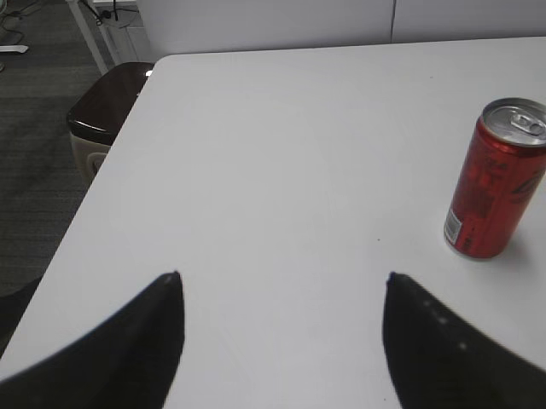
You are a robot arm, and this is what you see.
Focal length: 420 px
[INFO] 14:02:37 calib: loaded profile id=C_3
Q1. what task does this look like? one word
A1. Grasping

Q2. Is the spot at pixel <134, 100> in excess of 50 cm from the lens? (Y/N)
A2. Y

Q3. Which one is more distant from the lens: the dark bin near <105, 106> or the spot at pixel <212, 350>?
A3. the dark bin near <105, 106>

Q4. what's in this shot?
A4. A white tabletop with a red drink can on the right, two dark gripper fingers at the bottom edge, and a dark-lidded bin on the floor behind the table.

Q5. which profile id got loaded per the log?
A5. Profile C_3

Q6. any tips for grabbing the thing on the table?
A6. Grip it around the side with light force so the thin wall doesn't dent.

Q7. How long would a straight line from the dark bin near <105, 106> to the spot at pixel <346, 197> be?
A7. about 70.0 cm

